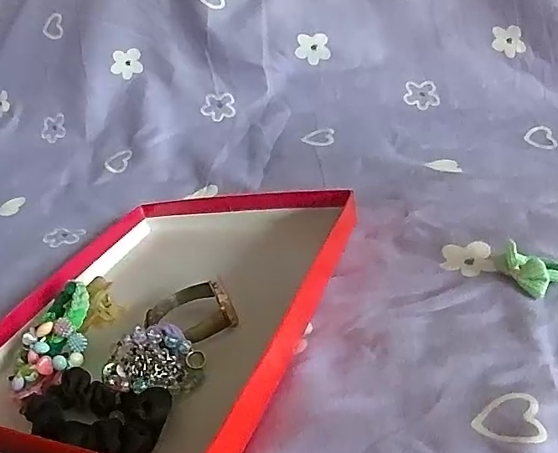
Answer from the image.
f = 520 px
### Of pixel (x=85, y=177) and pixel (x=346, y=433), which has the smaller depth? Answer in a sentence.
Pixel (x=346, y=433) sits closer.

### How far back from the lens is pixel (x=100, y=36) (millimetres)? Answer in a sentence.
I'd say 641 millimeters.

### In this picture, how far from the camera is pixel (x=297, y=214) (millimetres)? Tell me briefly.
Looks like 440 millimeters.

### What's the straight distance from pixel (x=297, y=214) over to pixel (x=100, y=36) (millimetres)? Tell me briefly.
Straight line: 406 millimeters.

